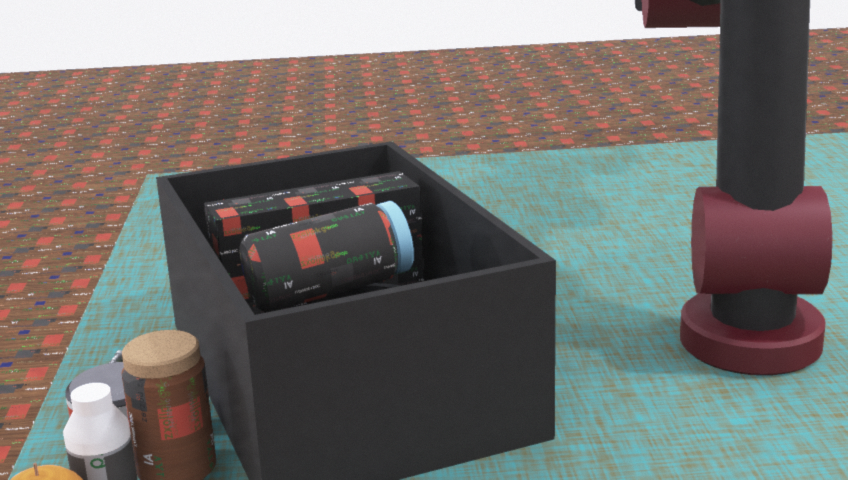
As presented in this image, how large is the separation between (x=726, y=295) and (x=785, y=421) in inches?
5.69

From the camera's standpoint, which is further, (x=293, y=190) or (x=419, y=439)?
(x=293, y=190)

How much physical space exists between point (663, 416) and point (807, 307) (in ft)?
0.74

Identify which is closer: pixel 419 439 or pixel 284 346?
pixel 284 346

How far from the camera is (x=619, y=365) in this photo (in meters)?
1.12

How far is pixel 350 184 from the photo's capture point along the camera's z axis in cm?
113.7

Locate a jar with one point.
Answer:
(168,406)

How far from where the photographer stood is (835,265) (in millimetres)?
1324

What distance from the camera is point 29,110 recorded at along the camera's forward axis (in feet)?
15.33

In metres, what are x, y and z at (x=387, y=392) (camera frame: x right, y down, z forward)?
(-0.029, 0.122, 0.915)

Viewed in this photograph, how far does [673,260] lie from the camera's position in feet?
4.44

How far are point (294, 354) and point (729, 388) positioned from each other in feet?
1.43

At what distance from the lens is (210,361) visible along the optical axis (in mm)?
1043

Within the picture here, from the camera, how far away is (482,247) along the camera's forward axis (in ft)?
3.44

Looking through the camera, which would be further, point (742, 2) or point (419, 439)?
point (742, 2)

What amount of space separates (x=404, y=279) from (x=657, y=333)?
0.881ft

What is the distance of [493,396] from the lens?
0.96 metres

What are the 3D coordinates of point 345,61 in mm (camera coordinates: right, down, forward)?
(-364, -828, 5296)
